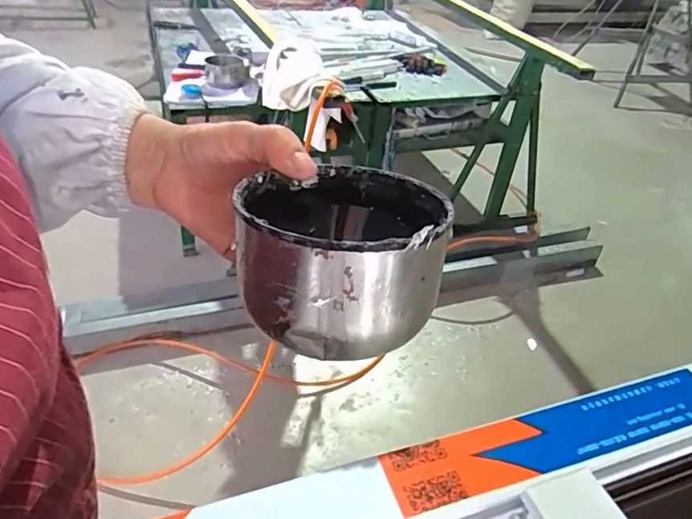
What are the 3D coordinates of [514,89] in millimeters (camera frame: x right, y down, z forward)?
(711, -718, 2193)

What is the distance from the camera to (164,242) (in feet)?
7.14

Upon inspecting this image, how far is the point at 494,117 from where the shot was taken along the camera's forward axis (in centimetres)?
238.3

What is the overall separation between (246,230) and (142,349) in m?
1.60

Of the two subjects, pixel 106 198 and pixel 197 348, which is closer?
pixel 106 198

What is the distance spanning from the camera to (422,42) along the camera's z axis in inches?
106.79

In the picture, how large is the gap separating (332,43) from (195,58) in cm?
80.4

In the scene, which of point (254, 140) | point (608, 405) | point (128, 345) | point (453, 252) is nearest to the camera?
point (608, 405)

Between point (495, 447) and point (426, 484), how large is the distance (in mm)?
32

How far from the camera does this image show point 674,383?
228mm

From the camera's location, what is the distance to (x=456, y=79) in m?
2.32

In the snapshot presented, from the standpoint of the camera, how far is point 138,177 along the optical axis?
32.3cm

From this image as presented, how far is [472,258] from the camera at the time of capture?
217.5cm

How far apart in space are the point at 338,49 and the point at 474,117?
29.75 inches

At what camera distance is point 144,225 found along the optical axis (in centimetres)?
217.8

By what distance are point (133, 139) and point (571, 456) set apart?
29.6cm

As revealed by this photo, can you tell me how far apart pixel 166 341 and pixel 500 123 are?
1.72 m

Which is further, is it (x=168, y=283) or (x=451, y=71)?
(x=451, y=71)

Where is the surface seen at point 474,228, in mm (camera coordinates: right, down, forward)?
(637, -154, 2581)

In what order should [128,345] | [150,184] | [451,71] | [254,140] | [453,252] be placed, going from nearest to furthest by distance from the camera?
[254,140] → [150,184] → [128,345] → [453,252] → [451,71]

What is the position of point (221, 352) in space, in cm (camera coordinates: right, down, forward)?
(-41.9, 31.2, 174.2)

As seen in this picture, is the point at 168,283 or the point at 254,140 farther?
the point at 168,283

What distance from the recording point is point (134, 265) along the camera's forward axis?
214.1 centimetres
